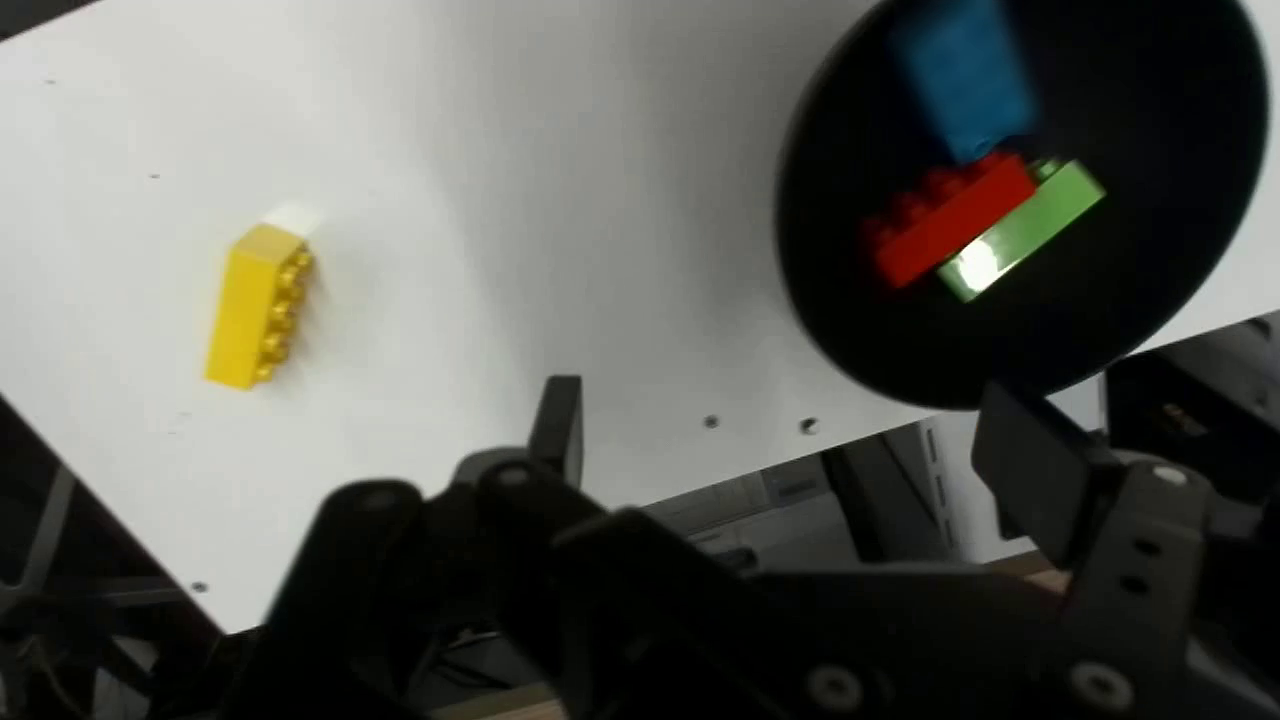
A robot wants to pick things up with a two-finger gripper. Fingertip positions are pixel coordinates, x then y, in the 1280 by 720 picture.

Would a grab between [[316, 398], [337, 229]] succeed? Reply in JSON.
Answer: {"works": false, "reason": "slips"}

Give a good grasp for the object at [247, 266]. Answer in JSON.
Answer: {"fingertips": [[213, 281], [324, 318]]}

